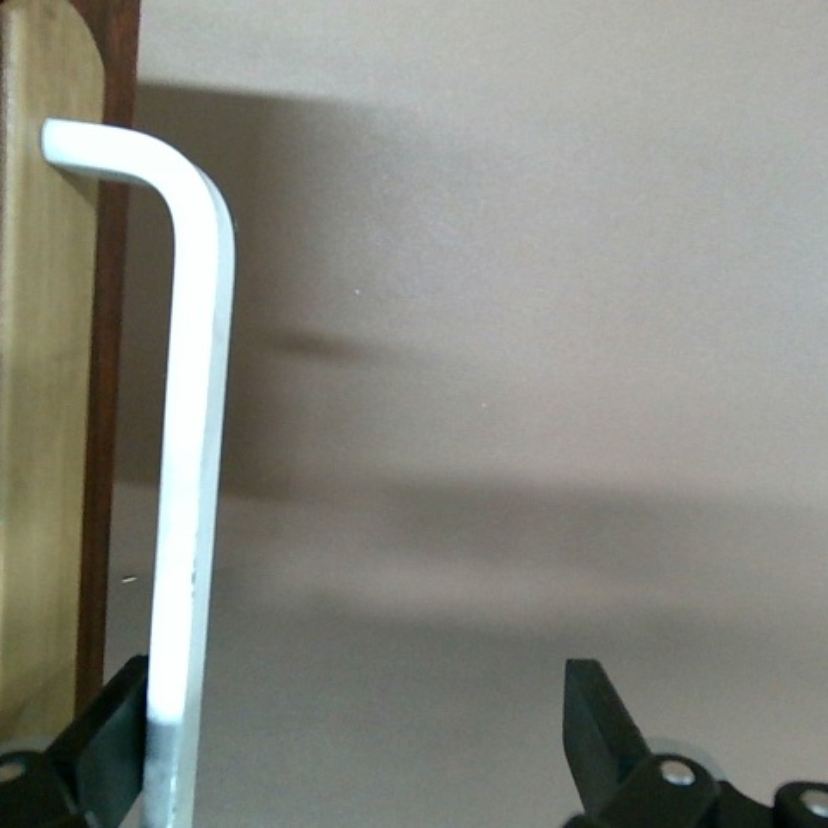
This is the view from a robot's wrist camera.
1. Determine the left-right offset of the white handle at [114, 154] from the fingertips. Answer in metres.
0.043 metres left.
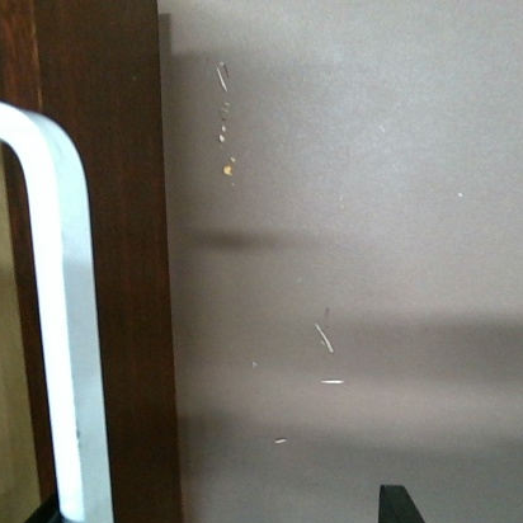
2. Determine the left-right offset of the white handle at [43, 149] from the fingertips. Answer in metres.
0.043 metres left.
